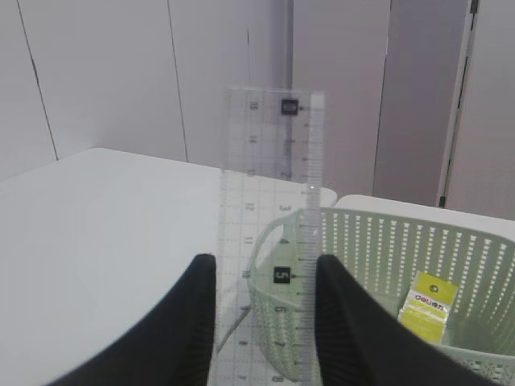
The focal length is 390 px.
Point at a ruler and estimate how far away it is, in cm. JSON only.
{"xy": [269, 223], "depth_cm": 11.6}
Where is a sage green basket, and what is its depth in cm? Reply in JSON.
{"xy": [383, 248], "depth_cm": 39.6}
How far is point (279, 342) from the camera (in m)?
0.12
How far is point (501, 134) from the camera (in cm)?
146.4
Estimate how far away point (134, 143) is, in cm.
102.6
